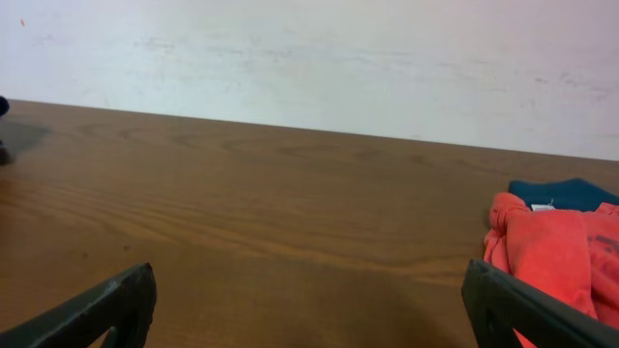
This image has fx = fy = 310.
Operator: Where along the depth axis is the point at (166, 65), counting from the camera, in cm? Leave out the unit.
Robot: 60.1
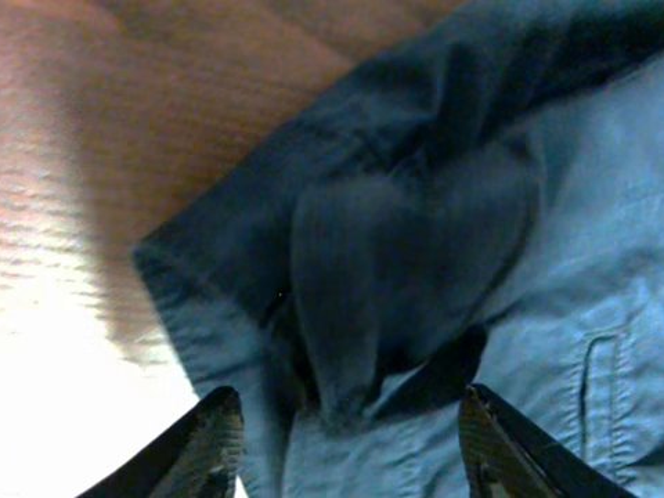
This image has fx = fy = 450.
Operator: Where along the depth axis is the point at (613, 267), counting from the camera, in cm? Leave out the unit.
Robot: 15.7
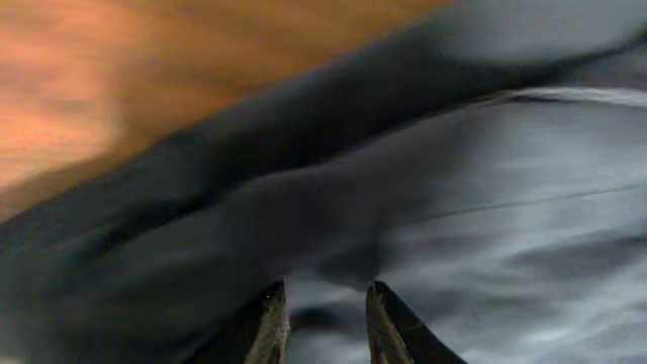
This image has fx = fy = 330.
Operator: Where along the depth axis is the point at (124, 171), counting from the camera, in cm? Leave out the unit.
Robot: 7.7
